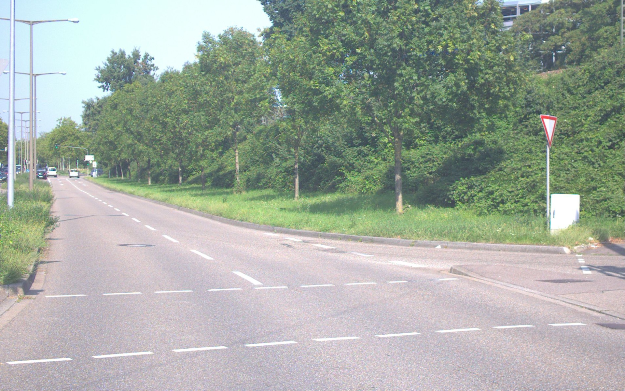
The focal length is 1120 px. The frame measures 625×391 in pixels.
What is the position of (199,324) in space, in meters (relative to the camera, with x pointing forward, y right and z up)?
(11.76, -1.17, -1.39)

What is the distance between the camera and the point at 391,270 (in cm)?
1860

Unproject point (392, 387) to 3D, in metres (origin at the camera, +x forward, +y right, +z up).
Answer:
(8.32, 0.61, -1.45)

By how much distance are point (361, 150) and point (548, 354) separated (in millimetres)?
40468

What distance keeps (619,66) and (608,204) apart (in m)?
10.00

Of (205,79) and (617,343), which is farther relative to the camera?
(205,79)

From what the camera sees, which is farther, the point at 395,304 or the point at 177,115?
the point at 177,115

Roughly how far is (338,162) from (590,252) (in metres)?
27.3

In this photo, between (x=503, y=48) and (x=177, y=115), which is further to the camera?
(x=177, y=115)

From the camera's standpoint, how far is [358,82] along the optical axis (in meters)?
33.4

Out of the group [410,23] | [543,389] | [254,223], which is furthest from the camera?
[254,223]

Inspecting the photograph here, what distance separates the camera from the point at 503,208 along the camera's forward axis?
31.8 metres

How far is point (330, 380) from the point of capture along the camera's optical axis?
8603 millimetres

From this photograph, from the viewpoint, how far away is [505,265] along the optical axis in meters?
20.4

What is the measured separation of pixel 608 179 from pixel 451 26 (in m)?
5.93

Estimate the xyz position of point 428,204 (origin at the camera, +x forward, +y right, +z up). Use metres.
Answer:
(36.14, 3.83, -0.43)

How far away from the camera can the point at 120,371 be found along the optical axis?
29.3 ft

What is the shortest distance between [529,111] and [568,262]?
18419mm

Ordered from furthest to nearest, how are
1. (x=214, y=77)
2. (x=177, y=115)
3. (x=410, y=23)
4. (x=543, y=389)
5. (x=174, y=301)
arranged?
(x=177, y=115) → (x=214, y=77) → (x=410, y=23) → (x=174, y=301) → (x=543, y=389)

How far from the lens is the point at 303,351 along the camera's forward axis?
1000 cm

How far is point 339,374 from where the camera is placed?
8812 millimetres

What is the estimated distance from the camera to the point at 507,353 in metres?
10.1

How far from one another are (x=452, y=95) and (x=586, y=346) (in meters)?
21.2
